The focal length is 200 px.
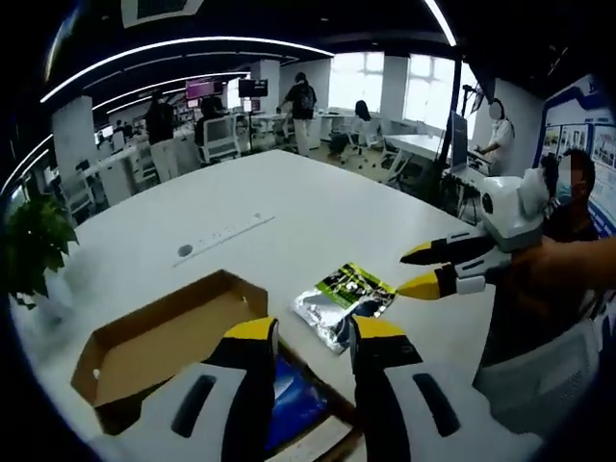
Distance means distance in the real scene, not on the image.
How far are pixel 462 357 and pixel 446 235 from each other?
359mm

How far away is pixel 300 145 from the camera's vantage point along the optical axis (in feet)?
11.94

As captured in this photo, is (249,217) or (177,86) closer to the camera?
(249,217)

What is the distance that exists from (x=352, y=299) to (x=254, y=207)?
38.1 cm

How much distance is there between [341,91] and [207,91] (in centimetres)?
376.4

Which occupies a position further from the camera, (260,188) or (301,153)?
(301,153)

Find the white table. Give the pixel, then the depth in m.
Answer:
(319, 197), 0.626 m

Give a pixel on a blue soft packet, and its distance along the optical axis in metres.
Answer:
(294,397), 0.156 metres

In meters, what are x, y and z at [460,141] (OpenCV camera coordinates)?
(0.630, -0.382, 0.655)

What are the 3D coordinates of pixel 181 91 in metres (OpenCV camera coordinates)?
(-4.172, -4.271, 4.203)

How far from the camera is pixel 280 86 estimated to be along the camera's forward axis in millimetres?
5707

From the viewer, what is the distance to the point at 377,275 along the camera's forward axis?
0.38m

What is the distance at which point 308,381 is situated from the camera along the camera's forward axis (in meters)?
0.17

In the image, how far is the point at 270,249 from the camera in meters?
0.42

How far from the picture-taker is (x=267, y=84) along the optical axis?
10.047 feet

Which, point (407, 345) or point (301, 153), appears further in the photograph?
point (301, 153)

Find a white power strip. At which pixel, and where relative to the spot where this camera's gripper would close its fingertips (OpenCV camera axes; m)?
(225, 234), offset (-0.214, -0.038, 0.334)

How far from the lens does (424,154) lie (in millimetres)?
1715

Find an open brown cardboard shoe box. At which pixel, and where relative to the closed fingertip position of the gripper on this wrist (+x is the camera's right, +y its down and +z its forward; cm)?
[160, 338], offset (-23.2, 11.5, 8.2)

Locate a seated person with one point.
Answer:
(574, 207)

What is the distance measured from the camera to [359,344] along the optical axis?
0.260 ft

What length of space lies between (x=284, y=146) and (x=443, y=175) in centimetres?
368.6
